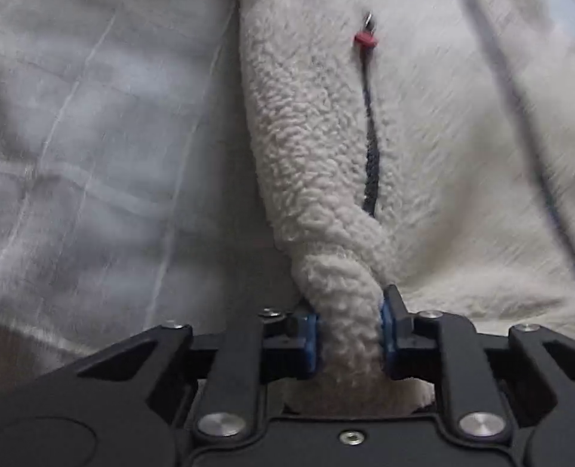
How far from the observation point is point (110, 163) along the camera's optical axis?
18.7 centimetres

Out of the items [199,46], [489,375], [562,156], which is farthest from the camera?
[562,156]

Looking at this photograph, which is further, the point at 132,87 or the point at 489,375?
the point at 132,87

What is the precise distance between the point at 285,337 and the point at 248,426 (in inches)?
1.75

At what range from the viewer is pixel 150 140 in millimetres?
202

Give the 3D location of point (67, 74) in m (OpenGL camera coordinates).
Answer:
(-0.115, 0.076, -0.196)

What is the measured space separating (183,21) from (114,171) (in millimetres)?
119

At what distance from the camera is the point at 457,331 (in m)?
0.09

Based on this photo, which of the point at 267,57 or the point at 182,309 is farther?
the point at 267,57

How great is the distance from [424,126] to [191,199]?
0.489 feet

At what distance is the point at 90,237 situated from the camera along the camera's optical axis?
6.66 inches

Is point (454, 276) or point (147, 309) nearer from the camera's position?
point (147, 309)

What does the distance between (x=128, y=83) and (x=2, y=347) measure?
14.1cm

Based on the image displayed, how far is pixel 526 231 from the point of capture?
0.27 m

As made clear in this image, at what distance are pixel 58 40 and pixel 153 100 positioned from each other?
0.07 meters

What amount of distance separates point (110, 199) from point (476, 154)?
0.23 meters

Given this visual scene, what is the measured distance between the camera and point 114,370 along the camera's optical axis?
0.09m

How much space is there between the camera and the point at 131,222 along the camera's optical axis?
7.07 inches

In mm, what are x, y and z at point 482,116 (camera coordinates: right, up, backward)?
(145, 86, -300)

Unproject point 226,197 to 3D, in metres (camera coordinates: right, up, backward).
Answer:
(-0.028, 0.016, -0.205)

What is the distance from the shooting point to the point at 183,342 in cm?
9.5

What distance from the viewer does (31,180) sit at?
0.17 meters

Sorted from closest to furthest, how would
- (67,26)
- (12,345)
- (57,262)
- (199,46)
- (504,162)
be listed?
(12,345), (57,262), (67,26), (199,46), (504,162)
